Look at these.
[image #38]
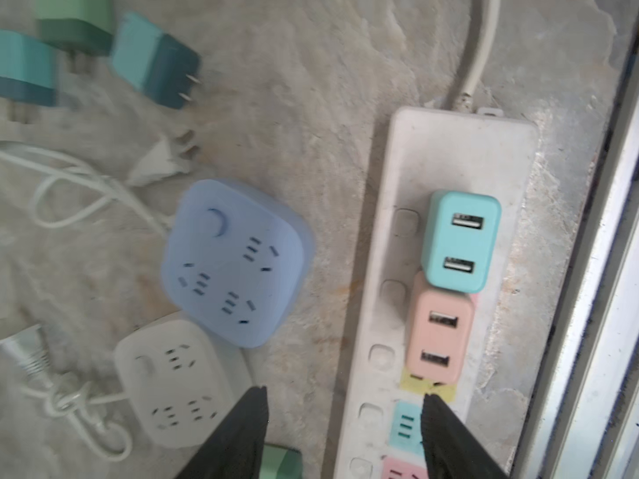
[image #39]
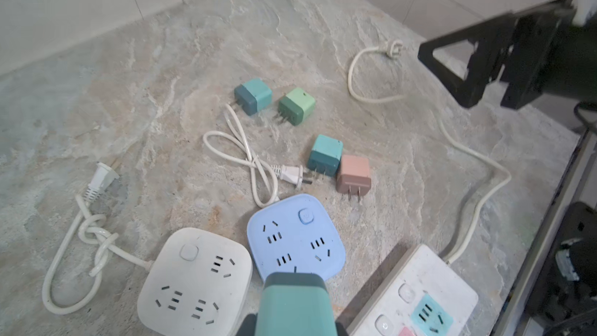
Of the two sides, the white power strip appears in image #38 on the right.
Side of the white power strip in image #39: right.
